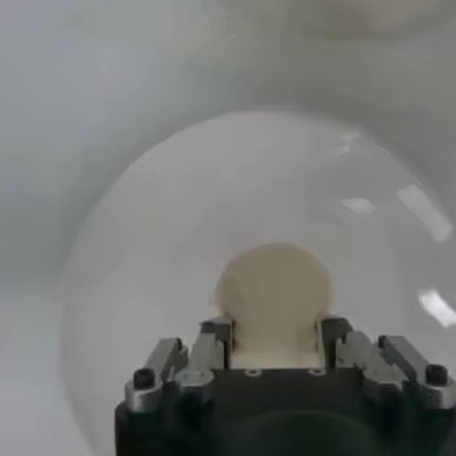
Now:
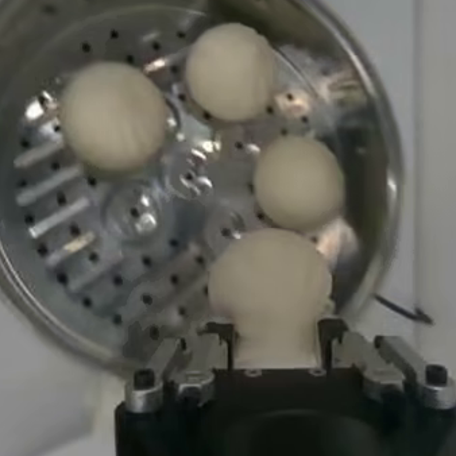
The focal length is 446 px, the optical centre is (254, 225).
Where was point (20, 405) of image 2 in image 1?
[157, 86]
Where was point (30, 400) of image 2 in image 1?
[168, 81]
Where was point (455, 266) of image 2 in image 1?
out of view
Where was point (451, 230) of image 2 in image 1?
out of view
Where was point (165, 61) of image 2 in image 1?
out of view
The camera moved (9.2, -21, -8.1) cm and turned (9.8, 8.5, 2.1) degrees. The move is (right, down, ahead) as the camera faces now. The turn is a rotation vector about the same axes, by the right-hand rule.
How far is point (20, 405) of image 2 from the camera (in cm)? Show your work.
Match in image 1: (157, 86)
Lens distortion: small
Without the rotation = (157, 86) rotated by (-9.8, -8.5, -2.1) degrees = (86, 167)
Parallax in y = 167 − 405 = -238 px
Pixels from centre = 167 − 225 = -58 px
Depth = (focal length × move down − pixels from centre × move ahead) / parallax = (446 × (-21) − (-58) × (-8.1)) / (-238) = (-9366 − 469.8) / (-238) = -9835.8 / (-238) = 41.3 cm
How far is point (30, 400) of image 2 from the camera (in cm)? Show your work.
Match in image 1: (168, 81)
Lens distortion: small
Without the rotation = (168, 81) rotated by (-9.8, -8.5, -2.1) degrees = (98, 162)
Parallax in y = 162 − 400 = -238 px
Pixels from centre = 162 − 225 = -63 px
Depth = (focal length × move down − pixels from centre × move ahead) / parallax = (446 × (-21) − (-63) × (-8.1)) / (-238) = (-9366 − 510.3) / (-238) = -9876.3 / (-238) = 41.5 cm
